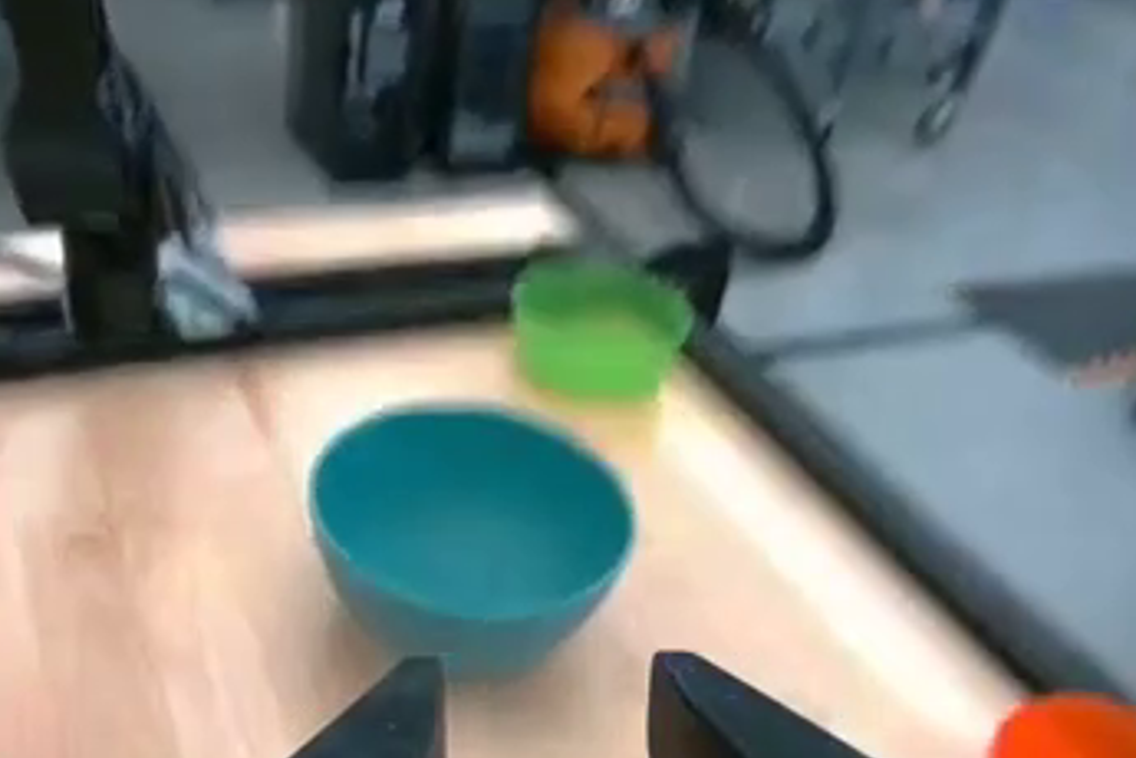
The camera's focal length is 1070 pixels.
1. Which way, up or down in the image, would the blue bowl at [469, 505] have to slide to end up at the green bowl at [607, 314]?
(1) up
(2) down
(1)
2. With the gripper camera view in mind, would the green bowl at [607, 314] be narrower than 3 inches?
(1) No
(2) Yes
(1)
